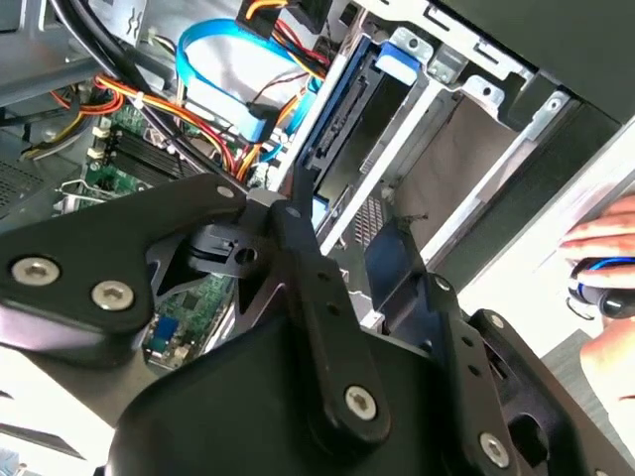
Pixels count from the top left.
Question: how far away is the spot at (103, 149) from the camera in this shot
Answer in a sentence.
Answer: It's 32.3 cm away.

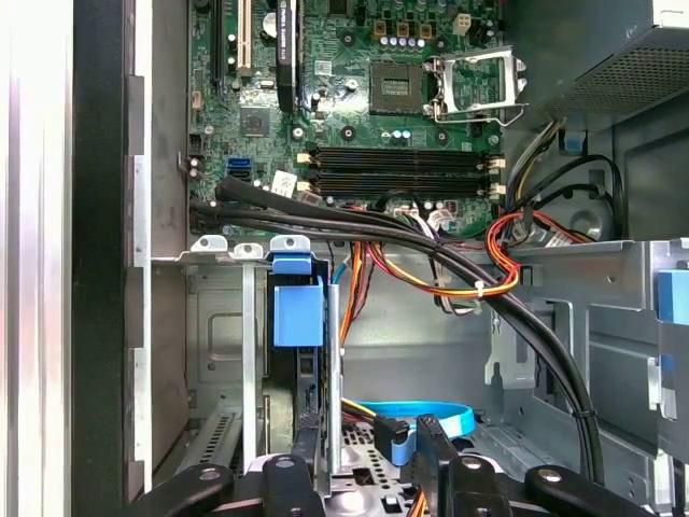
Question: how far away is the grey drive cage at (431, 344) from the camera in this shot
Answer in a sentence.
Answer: It's 35.2 cm away.

